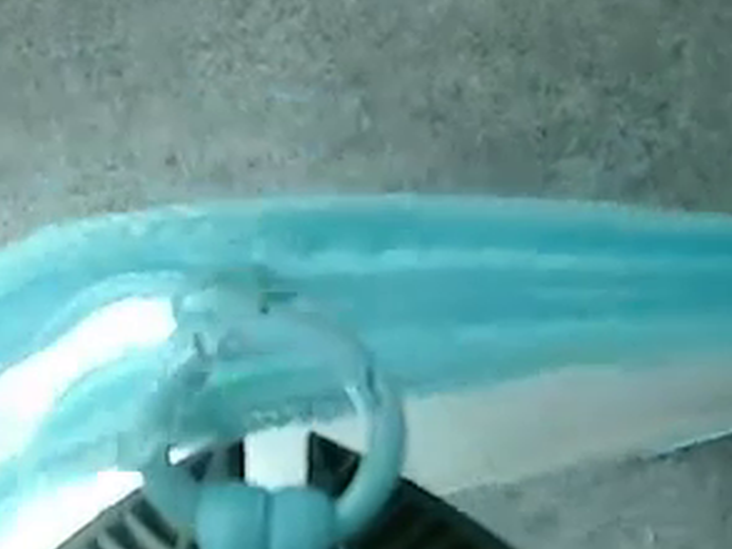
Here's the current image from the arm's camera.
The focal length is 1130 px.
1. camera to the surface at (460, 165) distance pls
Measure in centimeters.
33.5 cm.
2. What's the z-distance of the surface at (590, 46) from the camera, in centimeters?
32.6 cm.
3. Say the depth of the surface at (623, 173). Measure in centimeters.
31.8 cm.
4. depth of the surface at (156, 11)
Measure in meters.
0.380 m.
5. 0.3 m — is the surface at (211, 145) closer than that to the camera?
Nope.
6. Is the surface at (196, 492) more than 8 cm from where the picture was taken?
Yep.
